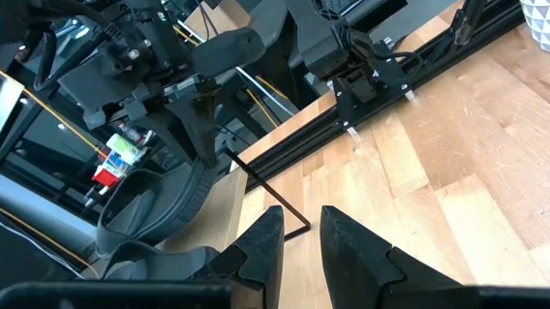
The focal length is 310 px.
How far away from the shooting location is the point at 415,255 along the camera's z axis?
32.9cm

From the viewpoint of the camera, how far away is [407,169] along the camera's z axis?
16.23 inches

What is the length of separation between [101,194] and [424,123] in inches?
99.95

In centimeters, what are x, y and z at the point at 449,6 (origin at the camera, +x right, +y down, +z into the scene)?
(32.4, -27.5, 58.6)

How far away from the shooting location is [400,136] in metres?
0.462

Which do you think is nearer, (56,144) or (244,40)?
(244,40)

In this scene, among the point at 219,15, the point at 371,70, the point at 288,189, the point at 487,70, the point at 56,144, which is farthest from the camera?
the point at 56,144

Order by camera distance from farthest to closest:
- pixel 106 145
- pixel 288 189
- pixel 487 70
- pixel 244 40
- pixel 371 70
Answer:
pixel 106 145 > pixel 288 189 > pixel 371 70 > pixel 487 70 > pixel 244 40

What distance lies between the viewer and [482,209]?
0.311m

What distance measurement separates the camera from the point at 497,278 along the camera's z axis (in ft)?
0.870

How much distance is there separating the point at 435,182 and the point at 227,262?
0.365 metres

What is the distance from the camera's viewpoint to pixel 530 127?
1.090 ft

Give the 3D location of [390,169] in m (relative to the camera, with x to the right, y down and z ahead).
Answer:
(0.159, 0.022, 0.431)

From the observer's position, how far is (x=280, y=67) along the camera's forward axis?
844 mm

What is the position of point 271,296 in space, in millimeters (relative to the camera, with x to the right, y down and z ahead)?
(-1, 30, 65)

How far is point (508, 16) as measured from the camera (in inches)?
17.24

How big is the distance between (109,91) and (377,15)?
658 mm

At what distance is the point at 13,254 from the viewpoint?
348.8 cm

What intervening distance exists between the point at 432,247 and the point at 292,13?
359 millimetres

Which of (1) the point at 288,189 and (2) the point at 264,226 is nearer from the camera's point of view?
(2) the point at 264,226

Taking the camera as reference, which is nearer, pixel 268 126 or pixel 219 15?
pixel 219 15

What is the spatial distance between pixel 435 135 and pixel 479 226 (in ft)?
0.488

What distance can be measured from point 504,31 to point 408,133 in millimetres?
195
